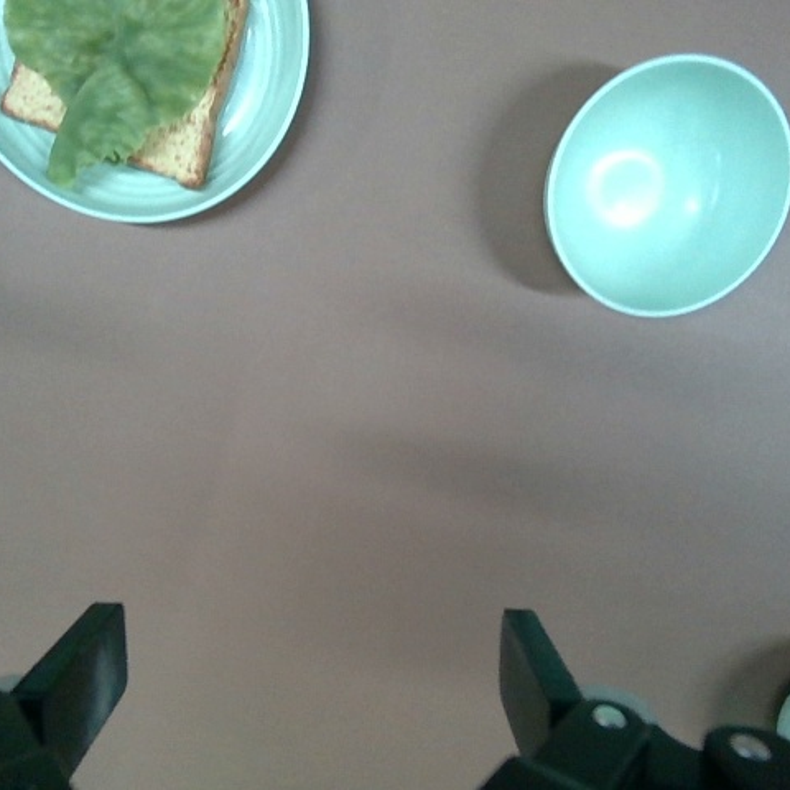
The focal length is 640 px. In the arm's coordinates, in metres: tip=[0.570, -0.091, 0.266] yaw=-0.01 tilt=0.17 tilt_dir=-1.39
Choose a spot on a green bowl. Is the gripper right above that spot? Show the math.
Green bowl: pixel (672, 168)
Spot straight below the gripper: (324, 391)
Error right in the image ≈ 0.214 m
Error up in the image ≈ 0.137 m
Image right, in the arm's axes = (cos(yaw), sin(yaw)) = (cos(-0.01), sin(-0.01)) = (1.000, -0.010)
Image up, in the arm's axes = (-sin(yaw), cos(yaw)) = (0.010, 1.000)
Move = error right · image right + error up · image up = 0.214 · (1.000, -0.010) + 0.137 · (0.010, 1.000) = (0.215, 0.135) m
Goal = tip + move = (0.570, -0.091) + (0.215, 0.135) = (0.785, 0.044) m
Distance to move = √(0.215² + 0.135²) = 0.254 m
Lined up (within 0.02 m)? 0.254 ≥ 0.02, so no
